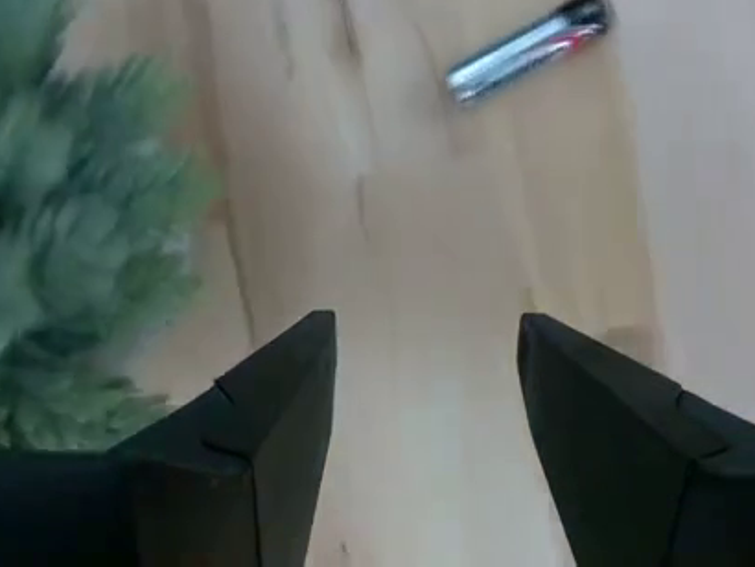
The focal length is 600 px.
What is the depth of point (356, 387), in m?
0.20
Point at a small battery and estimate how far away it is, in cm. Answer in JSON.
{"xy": [579, 23], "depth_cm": 18.6}
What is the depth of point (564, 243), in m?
0.19
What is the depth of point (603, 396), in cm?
7.4
